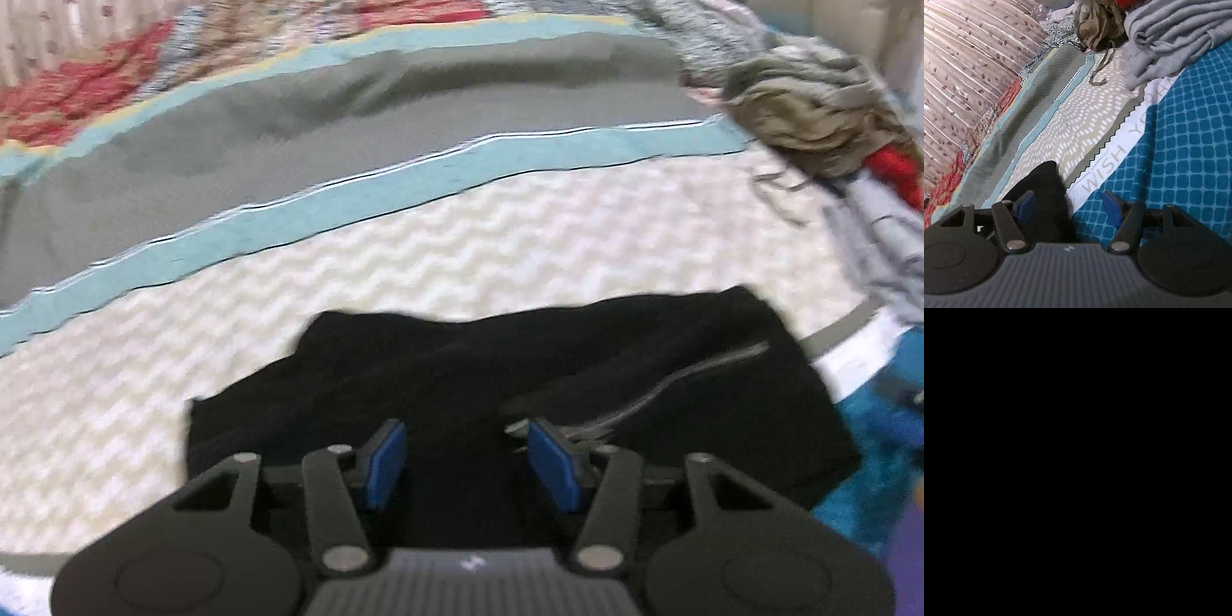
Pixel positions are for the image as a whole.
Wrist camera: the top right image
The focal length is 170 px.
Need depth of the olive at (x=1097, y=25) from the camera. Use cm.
32.1

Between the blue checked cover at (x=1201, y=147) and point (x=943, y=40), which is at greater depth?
point (x=943, y=40)

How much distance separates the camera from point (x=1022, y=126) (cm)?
66.7

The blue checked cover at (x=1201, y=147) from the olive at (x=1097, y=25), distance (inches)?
13.8

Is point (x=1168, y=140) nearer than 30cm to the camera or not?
Yes

